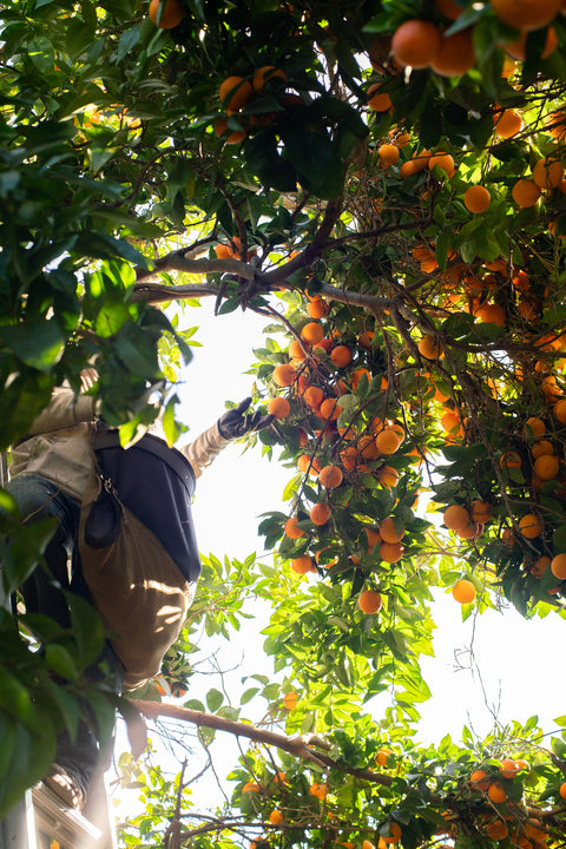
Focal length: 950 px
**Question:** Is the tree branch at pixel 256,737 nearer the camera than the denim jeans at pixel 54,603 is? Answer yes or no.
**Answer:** no

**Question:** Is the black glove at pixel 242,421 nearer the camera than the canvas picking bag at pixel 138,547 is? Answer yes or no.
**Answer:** no

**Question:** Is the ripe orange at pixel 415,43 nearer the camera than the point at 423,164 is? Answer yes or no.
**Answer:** yes

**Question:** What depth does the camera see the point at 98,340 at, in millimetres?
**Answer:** 1450 mm

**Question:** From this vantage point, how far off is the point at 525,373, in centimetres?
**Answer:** 240.8 cm

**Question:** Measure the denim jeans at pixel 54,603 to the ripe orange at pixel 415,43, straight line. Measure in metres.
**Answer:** 1.524 m

